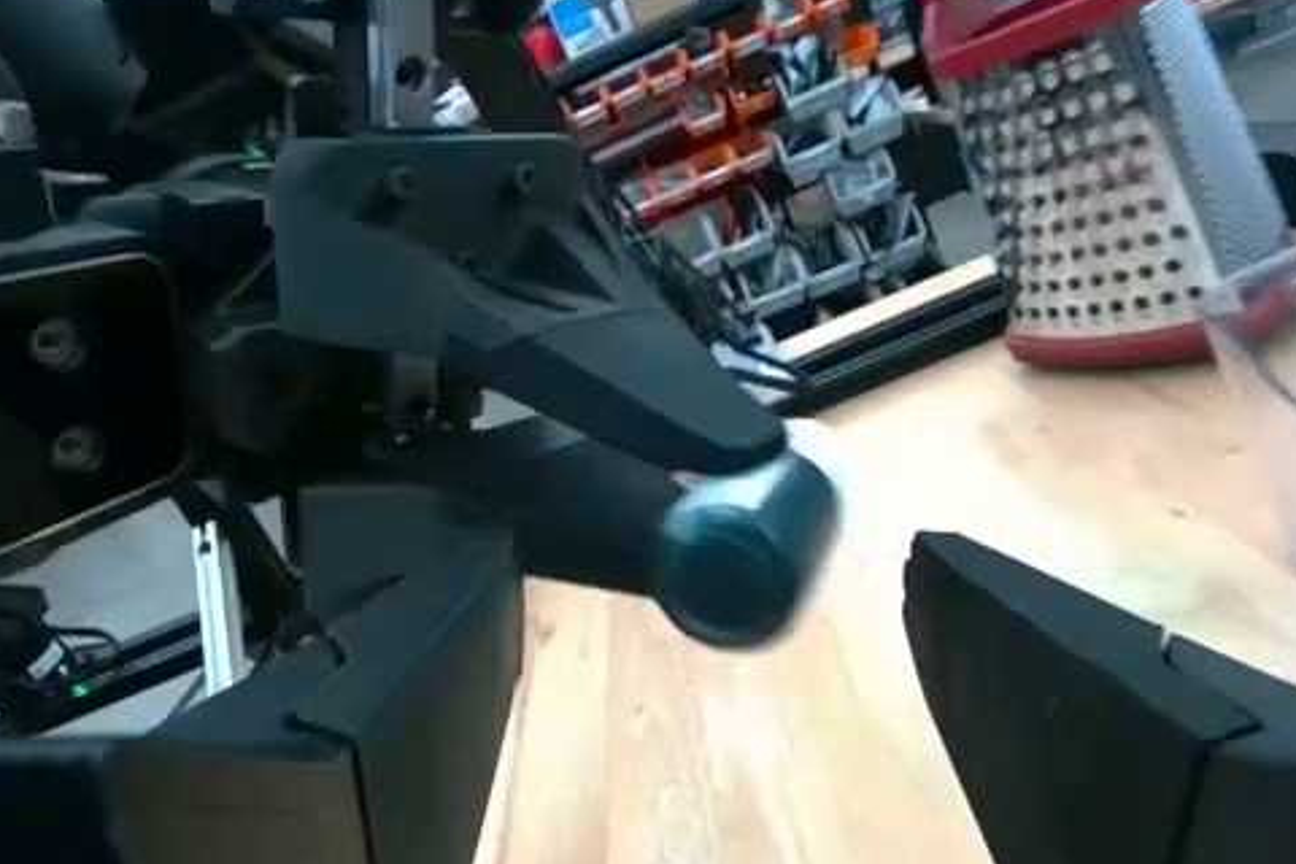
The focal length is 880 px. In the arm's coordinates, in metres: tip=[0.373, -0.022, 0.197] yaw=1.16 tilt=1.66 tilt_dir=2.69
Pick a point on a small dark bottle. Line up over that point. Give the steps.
Small dark bottle: at (700, 546)
Going straight down, the gripper lands at: (710, 560)
Offset right in the image ≈ 0.000 m
Offset up in the image ≈ -0.004 m
Image right, in the arm's axes = (cos(yaw), sin(yaw)) = (cos(1.16), sin(1.16)) = (0.399, 0.917)
Image up, in the arm's axes = (-sin(yaw), cos(yaw)) = (-0.917, 0.399)
Move = offset right × image right + offset up × image up = 0.000 × (0.399, 0.917) + (-0.004) × (-0.917, 0.399) = (0.004, -0.002) m
Target = tip + move = (0.373, -0.022) + (0.004, -0.002) = (0.377, -0.024) m
Distance to move = √(0.004² + (-0.002)²) = 0.004 m
Lined up already (within 0.02 m)? 0.004 < 0.02, so yes
